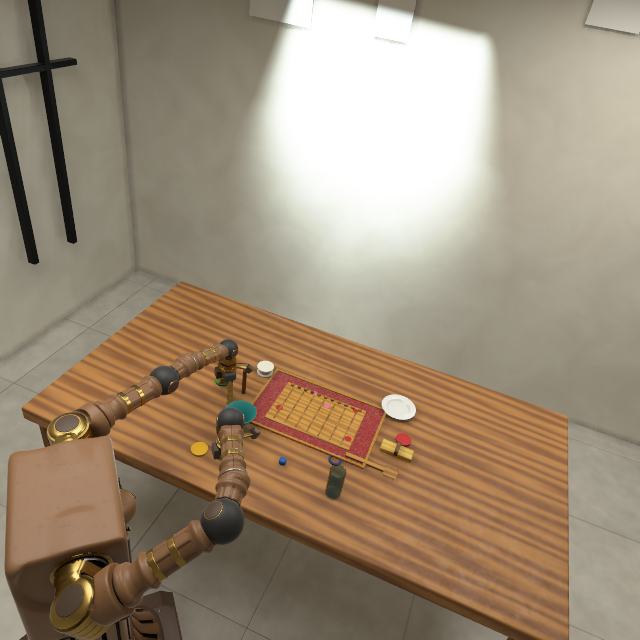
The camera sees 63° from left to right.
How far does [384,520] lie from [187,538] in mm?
798

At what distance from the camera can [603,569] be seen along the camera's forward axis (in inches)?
99.86

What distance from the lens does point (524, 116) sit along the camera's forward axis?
8.388 feet

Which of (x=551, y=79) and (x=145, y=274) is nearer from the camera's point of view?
(x=551, y=79)

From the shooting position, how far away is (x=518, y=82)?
8.178 ft

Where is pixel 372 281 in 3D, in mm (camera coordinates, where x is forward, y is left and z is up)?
(3350, -335, 245)

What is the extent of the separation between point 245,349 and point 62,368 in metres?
1.476

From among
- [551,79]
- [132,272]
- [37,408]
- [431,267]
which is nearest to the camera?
[37,408]

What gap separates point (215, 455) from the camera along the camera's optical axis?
1410 millimetres

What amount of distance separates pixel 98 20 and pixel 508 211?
2.520 metres

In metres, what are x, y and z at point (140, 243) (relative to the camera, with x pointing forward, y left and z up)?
(3.918, 1.338, 0.570)

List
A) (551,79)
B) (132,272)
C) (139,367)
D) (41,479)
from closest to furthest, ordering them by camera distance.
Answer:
(41,479) < (139,367) < (551,79) < (132,272)

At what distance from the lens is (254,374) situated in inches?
85.21

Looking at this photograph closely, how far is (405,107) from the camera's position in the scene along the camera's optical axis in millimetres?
2737

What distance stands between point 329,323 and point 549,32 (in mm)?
2081

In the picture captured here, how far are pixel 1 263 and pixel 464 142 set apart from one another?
8.433 feet

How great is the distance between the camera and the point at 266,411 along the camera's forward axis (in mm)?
2004

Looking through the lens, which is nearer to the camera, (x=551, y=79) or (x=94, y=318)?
(x=551, y=79)

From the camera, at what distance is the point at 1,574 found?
2.146 meters

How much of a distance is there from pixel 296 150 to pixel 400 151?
24.45 inches

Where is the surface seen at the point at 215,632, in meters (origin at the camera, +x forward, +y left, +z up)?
(2.080, 0.414, -1.237)

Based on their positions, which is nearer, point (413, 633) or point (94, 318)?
point (413, 633)

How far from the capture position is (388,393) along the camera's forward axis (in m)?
2.182
